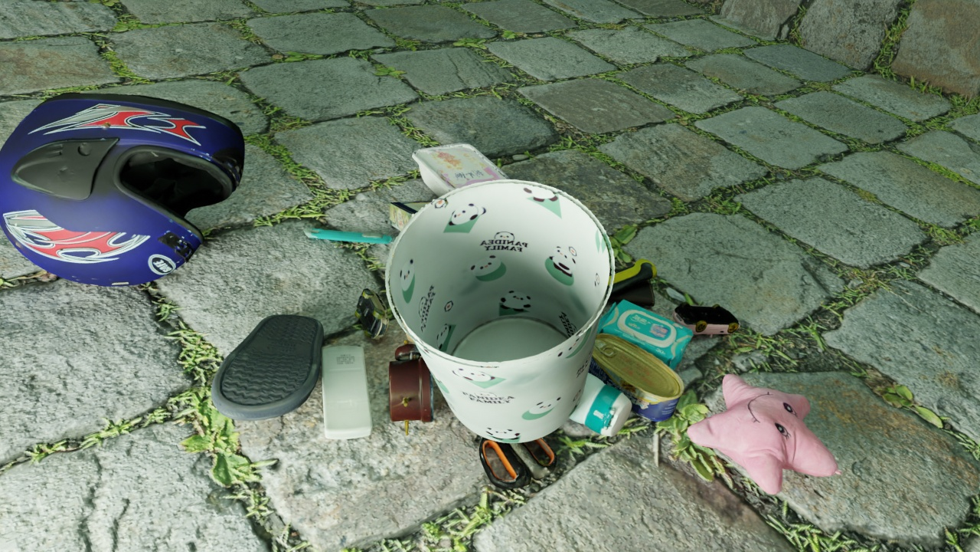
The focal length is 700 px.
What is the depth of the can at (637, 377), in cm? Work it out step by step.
Edges: (593, 347), (676, 406)
Real size ≈ 14.1 cm
Apparent size = √((676 - 593)² + (406 - 347)²) = 102 px
Distance = focal length × real size / apparent size = 700 × 14.1 / 102 = 96.8 cm
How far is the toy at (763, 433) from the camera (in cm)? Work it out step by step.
Edges: (722, 391), (839, 472)
Real size ≈ 18.3 cm
Apparent size = √((839 - 722)² + (472 - 391)²) = 142 px
Distance = focal length × real size / apparent size = 700 × 18.3 / 142 = 90.2 cm
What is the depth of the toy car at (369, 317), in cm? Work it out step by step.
Edges: (361, 291), (383, 335)
Real size ≈ 7.0 cm
Apparent size = √((383 - 361)² + (335 - 291)²) = 49 px
Distance = focal length × real size / apparent size = 700 × 7.0 / 49 = 100.0 cm
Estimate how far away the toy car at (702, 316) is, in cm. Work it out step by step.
Edges: (673, 317), (738, 321)
Real size ≈ 10.4 cm
Apparent size = √((738 - 673)² + (321 - 317)²) = 65 px
Distance = focal length × real size / apparent size = 700 × 10.4 / 65 = 112.0 cm
